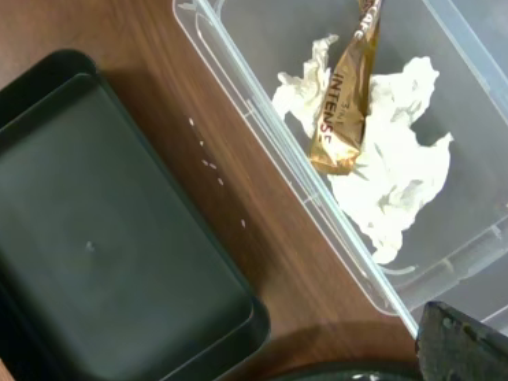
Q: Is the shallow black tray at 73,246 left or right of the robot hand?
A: left
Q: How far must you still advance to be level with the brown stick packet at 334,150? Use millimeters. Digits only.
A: 237
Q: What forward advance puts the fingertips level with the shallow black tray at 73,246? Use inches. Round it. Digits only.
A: 9
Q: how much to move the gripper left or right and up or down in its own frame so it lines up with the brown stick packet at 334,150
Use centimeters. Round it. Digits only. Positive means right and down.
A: (+10, +6)
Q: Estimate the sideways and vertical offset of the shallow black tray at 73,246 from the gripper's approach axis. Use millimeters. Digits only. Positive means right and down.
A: (-111, +147)
